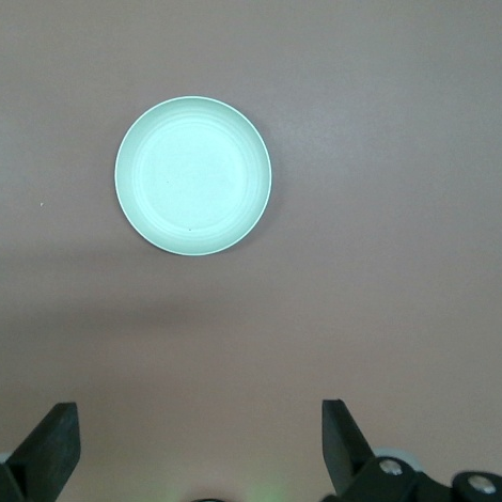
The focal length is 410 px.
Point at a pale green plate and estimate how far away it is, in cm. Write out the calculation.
Position in the image: (193, 162)
Opposite edges: (193, 96), (193, 254)
Size in pixels = 254 - 96 = 158 px
Actual size ≈ 22.5 cm
Depth = focal length · actual size / size in pixels = 410 · 22.5 / 158 = 58.4 cm
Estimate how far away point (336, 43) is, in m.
0.581
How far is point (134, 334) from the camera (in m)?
0.655
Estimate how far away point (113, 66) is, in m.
0.587
